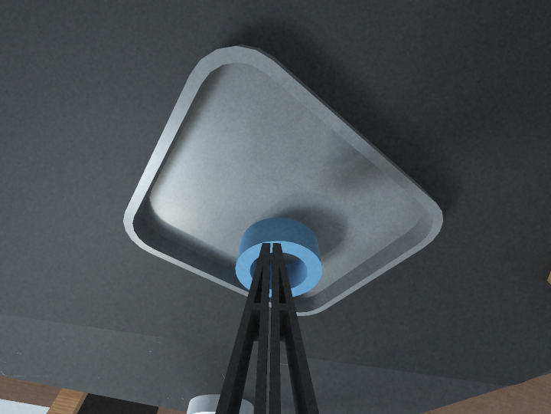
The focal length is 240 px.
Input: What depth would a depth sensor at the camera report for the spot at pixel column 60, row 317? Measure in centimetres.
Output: 21.0
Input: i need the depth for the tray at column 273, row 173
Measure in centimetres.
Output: 11.9
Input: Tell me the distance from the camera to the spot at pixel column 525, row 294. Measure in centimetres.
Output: 17.3
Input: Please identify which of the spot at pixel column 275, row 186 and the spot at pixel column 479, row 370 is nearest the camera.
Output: spot at pixel column 275, row 186
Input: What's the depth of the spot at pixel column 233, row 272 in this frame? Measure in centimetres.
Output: 16.1
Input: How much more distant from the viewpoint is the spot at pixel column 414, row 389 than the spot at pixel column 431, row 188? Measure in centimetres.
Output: 15.9
